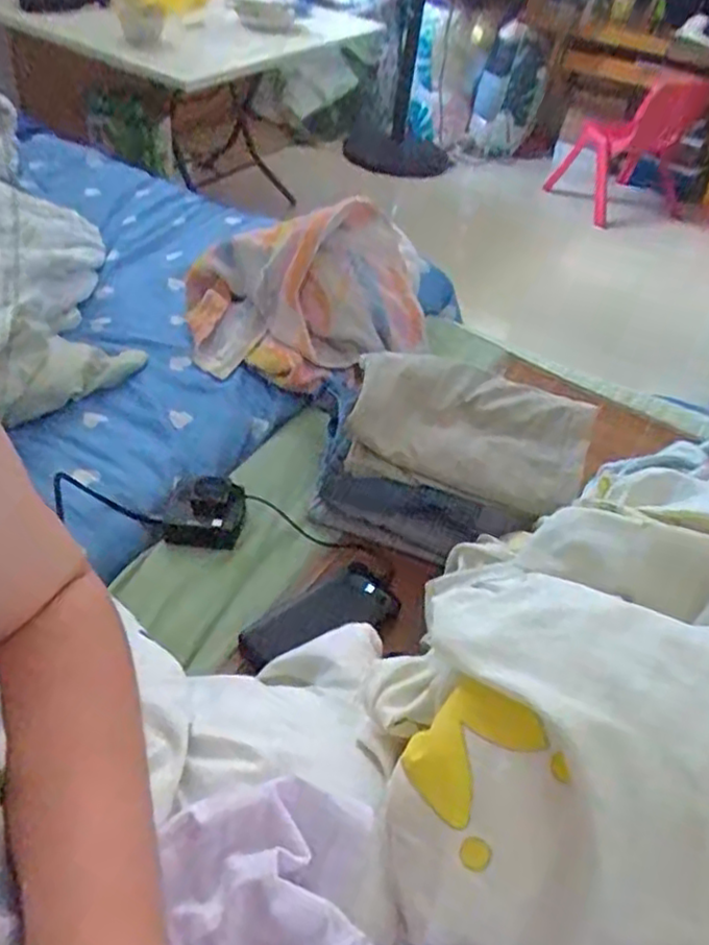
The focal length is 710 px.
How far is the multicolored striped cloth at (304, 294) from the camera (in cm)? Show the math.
Endpoints: (185, 294), (417, 294)
True size: about 32.0 cm
Size in the image = 417 - 185 = 232 px
Distance = focal length * true size / size in the image = 710 * 32.0 / 232 = 97.9 cm
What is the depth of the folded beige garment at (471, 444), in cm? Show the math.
Endpoints: (356, 402), (585, 463)
True size: about 25.6 cm
Size in the image = sqrt((585 - 356)^2 + (463 - 402)^2) = 237 px
Distance = focal length * true size / size in the image = 710 * 25.6 / 237 = 76.7 cm
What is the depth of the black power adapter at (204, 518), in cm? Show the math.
Endpoints: (163, 514), (245, 514)
True size: about 9.0 cm
Size in the image = 245 - 163 = 82 px
Distance = focal length * true size / size in the image = 710 * 9.0 / 82 = 77.9 cm
